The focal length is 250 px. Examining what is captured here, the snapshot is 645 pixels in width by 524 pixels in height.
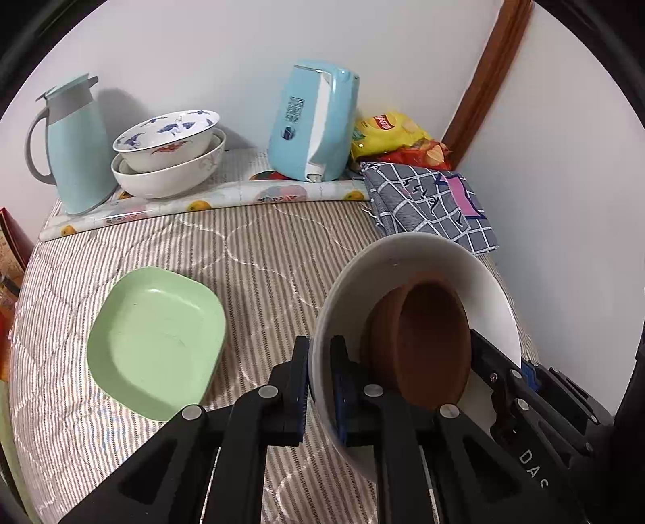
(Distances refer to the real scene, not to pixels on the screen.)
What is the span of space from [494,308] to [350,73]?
0.31 metres

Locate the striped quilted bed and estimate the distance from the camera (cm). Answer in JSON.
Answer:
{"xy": [250, 258], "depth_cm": 30.1}

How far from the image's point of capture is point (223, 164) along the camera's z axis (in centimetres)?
39.8

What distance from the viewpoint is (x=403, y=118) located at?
0.42 metres

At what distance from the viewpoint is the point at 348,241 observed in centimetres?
35.3

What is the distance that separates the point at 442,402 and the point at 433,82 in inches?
25.36

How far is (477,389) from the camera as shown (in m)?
0.12

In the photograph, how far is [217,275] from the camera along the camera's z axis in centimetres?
27.8

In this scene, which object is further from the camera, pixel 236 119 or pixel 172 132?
pixel 236 119

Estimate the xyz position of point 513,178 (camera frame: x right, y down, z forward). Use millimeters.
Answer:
(468, -244, 419)

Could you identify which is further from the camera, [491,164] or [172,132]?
[491,164]

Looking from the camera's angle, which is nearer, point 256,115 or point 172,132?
point 172,132

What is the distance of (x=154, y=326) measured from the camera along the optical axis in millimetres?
213

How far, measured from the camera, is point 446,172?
1.443ft

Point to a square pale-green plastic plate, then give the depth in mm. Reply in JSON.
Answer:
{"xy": [157, 343], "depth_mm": 207}

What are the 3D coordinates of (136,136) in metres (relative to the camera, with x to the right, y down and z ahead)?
(-0.311, -0.245, 0.284)

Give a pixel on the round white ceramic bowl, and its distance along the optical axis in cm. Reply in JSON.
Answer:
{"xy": [407, 266], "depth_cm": 12.4}

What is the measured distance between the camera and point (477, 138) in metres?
0.49

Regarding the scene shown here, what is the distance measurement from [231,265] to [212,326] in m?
0.10

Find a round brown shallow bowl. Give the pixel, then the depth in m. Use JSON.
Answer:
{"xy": [427, 343], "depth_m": 0.121}

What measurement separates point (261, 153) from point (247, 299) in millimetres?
323
